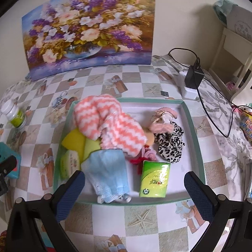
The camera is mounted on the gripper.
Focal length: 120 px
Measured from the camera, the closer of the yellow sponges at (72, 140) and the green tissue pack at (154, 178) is the green tissue pack.
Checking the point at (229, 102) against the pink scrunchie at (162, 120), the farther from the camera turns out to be the point at (229, 102).
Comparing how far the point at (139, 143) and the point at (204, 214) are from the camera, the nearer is the point at (204, 214).
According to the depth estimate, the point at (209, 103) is 32.9 centimeters from the camera.
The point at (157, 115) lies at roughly 23.8 centimeters from the camera.
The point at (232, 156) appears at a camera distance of 22.1 centimeters.
